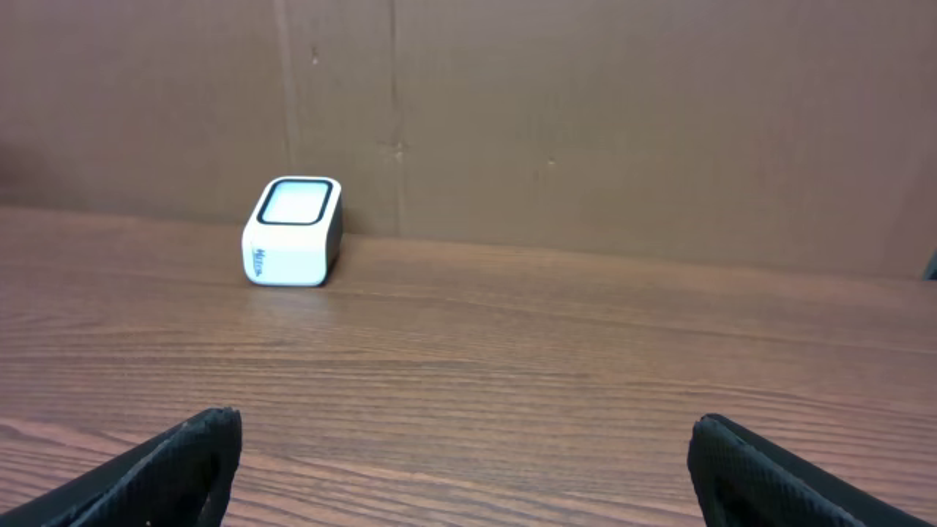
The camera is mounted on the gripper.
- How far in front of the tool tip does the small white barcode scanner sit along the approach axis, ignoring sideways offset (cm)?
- around 38.4 cm
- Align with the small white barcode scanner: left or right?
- left
